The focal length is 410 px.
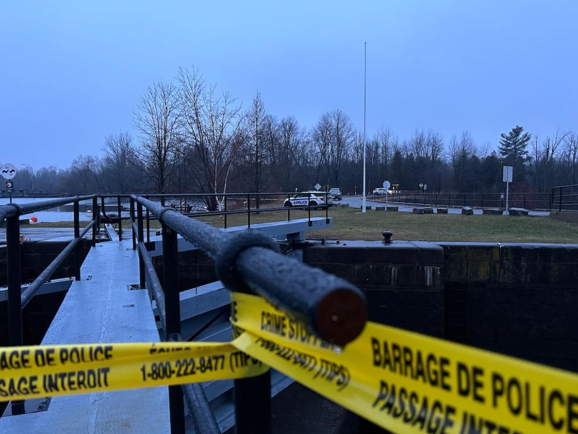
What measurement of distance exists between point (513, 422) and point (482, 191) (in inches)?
2726

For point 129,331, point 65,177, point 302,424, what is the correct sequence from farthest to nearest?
1. point 65,177
2. point 302,424
3. point 129,331

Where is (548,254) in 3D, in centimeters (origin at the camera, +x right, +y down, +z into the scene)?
(552, 80, 882)

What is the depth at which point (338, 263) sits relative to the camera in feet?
30.8

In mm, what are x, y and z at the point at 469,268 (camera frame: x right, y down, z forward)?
(4009, 1134, 9206)

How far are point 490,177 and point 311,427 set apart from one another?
70.1m

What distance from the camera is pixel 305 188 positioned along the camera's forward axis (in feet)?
237

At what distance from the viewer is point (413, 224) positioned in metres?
17.0

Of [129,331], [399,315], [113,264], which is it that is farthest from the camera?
[399,315]

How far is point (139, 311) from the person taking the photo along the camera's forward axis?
11.2 ft

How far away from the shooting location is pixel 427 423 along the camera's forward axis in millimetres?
567

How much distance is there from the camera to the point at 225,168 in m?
22.5

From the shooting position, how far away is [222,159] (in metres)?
22.3

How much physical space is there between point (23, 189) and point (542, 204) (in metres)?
64.8

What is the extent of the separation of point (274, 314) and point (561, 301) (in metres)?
10.1

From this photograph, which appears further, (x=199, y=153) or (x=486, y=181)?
(x=486, y=181)

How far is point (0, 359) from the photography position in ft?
2.91

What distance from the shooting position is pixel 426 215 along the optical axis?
23.1 metres

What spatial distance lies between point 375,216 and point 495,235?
1033 centimetres

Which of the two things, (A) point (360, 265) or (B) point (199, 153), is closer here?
(A) point (360, 265)

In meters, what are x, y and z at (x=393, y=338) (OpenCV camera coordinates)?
(0.16, 0.18, 0.63)

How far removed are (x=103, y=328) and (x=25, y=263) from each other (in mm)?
6971

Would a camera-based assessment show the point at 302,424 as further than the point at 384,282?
No
